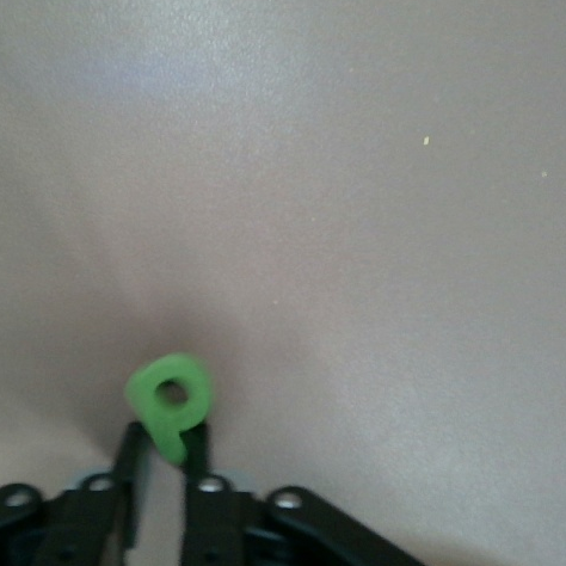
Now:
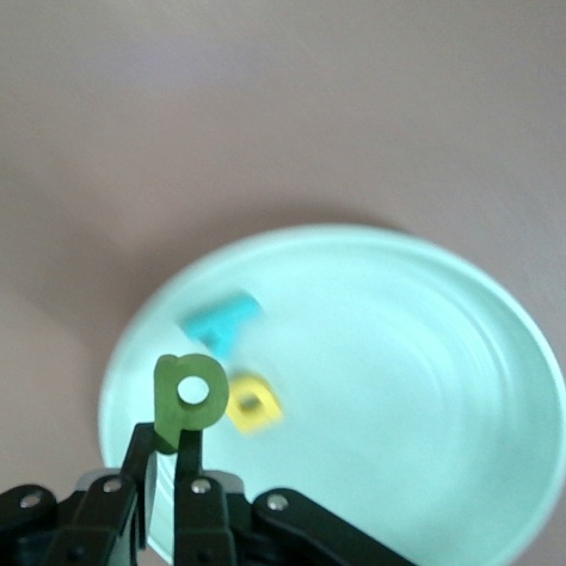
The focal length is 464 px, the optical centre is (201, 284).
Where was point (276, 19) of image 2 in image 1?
[537, 391]
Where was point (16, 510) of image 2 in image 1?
on the gripper
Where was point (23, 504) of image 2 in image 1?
on the gripper
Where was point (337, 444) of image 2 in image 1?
out of view
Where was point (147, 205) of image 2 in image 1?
hidden
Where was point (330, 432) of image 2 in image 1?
out of view
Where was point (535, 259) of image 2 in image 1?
out of view
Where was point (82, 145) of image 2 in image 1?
[270, 438]
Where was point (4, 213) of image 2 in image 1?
hidden
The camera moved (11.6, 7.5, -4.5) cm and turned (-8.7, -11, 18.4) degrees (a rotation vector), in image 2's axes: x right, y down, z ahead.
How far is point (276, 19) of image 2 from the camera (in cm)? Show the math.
Match in image 1: (537, 391)
Lens distortion: small
Without the rotation = (537, 391) rotated by (8.7, 11, -18.4) degrees = (702, 186)
Disparity in x = 702 − 276 = 426 px
Pixels from centre = 702 − 201 = 501 px
Depth = (focal length × move right − pixels from centre × move ahead) / disparity = (464 × 11.6 − 501 × (-4.5)) / 426 = (5382.4 − (-2254.5)) / 426 = 7636.9 / 426 = 17.9 cm
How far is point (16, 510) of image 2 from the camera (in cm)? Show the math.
Match in image 1: it moves with the camera, so can't triangulate
Depth ≈ 10.6 cm
